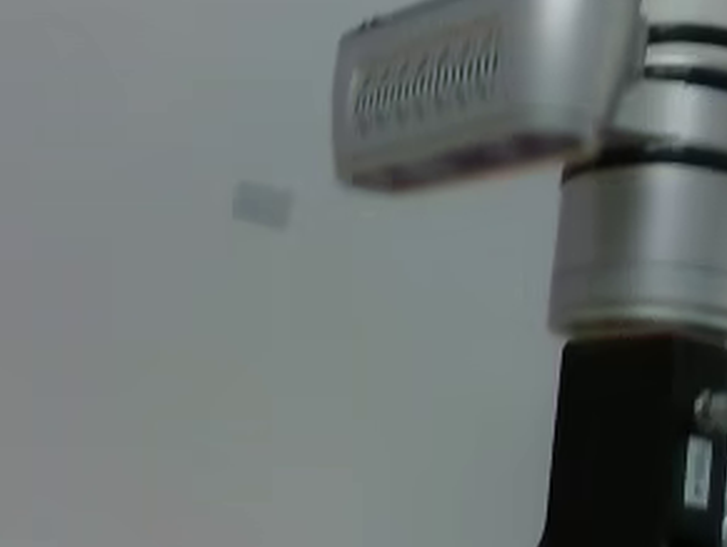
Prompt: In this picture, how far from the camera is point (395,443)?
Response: 0.784 m

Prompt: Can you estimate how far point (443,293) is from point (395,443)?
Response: 0.080 m

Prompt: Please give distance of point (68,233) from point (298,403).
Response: 0.154 m

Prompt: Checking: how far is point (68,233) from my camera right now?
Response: 0.808 m

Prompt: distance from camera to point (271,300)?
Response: 0.793 m

